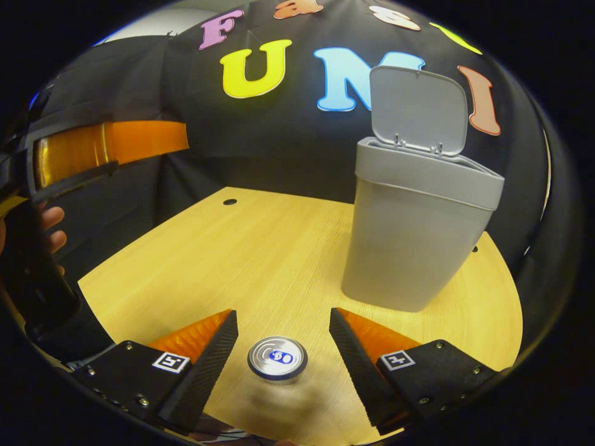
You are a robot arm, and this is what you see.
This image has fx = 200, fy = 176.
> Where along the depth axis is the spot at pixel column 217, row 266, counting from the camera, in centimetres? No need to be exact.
37 centimetres.
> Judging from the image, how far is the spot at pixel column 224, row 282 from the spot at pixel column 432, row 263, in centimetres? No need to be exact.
The distance is about 34 centimetres.
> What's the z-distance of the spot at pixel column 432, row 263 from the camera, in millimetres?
Around 216 millimetres.
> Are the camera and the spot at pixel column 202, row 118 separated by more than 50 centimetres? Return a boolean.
True
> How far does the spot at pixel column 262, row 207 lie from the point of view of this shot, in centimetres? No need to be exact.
I'd estimate 63 centimetres.
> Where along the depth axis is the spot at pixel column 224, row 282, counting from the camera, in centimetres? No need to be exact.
The camera is 33 centimetres from the spot at pixel column 224, row 282.
